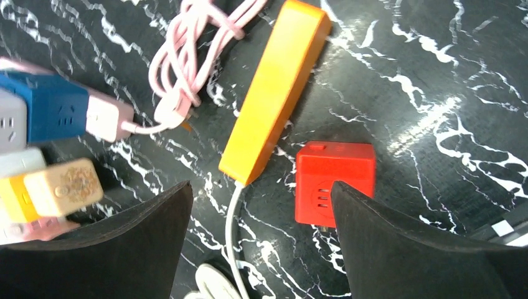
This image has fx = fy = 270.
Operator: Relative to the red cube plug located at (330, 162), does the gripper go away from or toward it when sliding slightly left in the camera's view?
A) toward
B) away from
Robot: B) away from
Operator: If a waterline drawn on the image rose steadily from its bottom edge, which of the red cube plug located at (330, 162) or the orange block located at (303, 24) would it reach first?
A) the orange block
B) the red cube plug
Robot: B) the red cube plug
